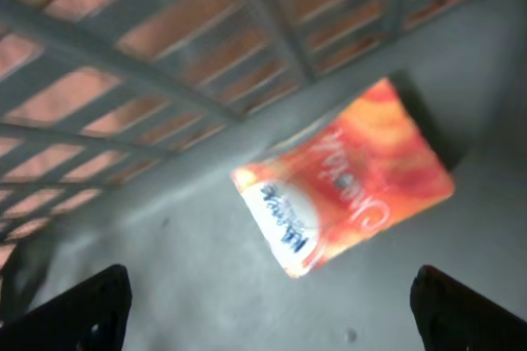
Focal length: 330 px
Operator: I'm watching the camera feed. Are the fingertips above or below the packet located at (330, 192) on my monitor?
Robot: below
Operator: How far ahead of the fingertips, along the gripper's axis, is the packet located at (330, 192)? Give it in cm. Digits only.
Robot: 4.3
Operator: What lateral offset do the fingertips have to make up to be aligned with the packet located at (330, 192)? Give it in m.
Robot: right by 0.025
